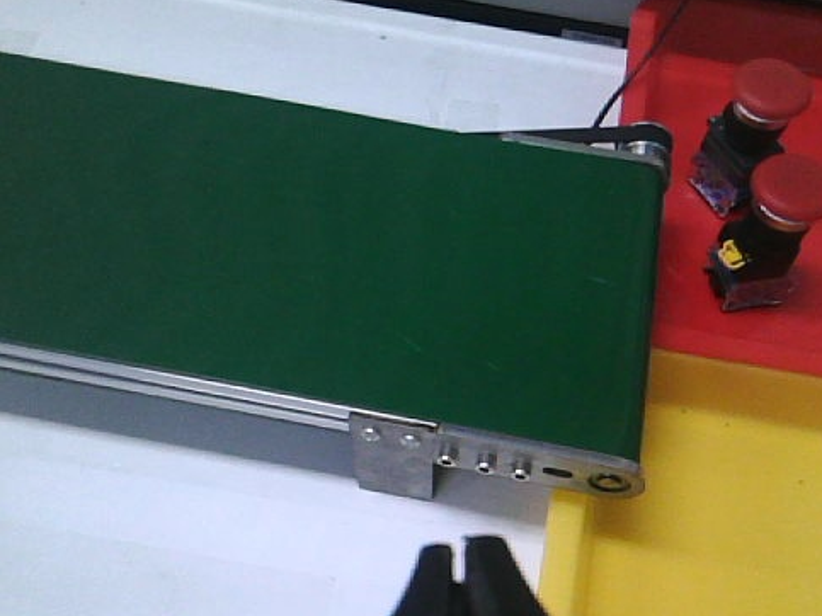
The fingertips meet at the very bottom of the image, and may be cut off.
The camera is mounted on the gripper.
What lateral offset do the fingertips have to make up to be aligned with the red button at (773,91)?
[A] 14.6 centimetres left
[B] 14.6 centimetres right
B
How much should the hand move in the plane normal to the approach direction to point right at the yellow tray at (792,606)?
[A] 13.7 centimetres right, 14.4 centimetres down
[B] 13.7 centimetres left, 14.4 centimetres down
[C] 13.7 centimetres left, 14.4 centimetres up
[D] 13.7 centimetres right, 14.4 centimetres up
A
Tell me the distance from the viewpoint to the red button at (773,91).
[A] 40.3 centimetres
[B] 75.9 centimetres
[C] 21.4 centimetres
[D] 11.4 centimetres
A
